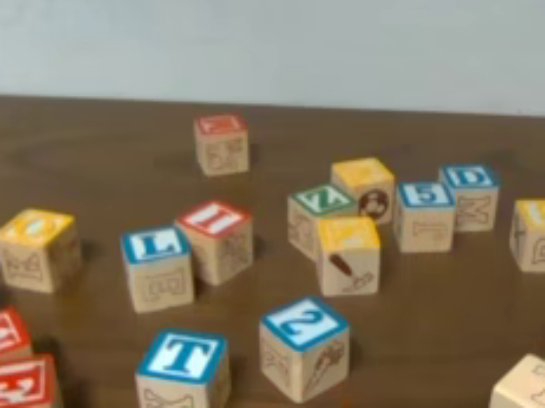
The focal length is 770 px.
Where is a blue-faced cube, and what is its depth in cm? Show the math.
Location: (182, 380)
Opposite edges: (137, 376), (230, 389)
Size in pixels = sqrt((230 - 137)**2 + (389 - 376)**2) = 94 px
Real size ~ 3.8 cm
Depth = focal length * real size / size in pixels = 770 * 3.8 / 94 = 31.1 cm
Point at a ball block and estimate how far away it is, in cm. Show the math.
Location: (156, 251)
Opposite edges: (153, 229), (166, 308)
Size in pixels = sqrt((166 - 153)**2 + (308 - 229)**2) = 80 px
Real size ~ 4.1 cm
Depth = focal length * real size / size in pixels = 770 * 4.1 / 80 = 39.5 cm
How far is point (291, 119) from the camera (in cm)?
59.9
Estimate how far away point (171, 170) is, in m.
0.516
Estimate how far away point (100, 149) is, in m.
0.539
